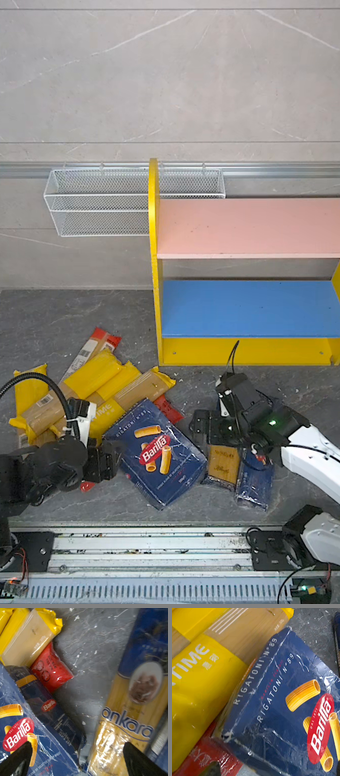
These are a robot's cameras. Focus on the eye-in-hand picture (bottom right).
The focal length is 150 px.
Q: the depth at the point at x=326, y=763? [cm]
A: 16.8 centimeters
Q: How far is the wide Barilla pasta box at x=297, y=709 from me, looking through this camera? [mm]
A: 167 millimeters
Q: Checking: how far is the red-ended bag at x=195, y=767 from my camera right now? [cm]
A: 17.8 centimeters
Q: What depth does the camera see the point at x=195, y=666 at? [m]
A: 0.189 meters
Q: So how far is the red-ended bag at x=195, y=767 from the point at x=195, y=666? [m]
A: 0.104 meters
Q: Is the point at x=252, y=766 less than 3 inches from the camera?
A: No
